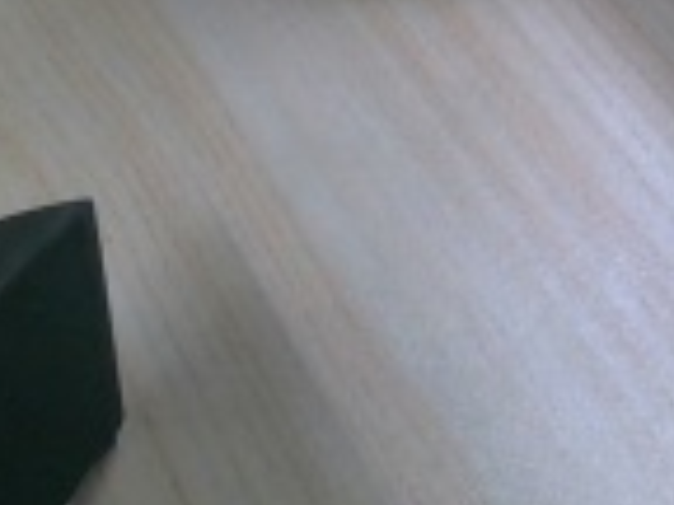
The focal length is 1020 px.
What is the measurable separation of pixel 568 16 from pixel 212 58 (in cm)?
5.4

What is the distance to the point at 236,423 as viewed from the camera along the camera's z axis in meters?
0.14

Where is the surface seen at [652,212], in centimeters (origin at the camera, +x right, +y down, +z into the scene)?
(4.4, -0.5, 13.6)

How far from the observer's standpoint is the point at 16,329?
3.40 inches

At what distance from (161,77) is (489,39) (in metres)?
0.05

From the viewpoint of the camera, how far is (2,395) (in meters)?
0.09

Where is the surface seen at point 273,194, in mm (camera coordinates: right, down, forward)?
(-8, -8, 147)

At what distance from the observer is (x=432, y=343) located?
0.14 m

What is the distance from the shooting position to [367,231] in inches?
5.61

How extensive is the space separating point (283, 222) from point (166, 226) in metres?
0.02

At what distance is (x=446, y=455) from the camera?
0.13 metres

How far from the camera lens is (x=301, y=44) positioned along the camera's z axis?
0.509 ft

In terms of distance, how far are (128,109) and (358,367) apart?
0.05m

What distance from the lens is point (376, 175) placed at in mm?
146

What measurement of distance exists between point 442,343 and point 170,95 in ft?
0.18

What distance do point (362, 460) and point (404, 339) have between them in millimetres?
16

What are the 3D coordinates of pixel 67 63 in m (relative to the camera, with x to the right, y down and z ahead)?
(-0.040, -0.029, 0.161)

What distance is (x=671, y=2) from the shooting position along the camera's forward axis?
148 mm
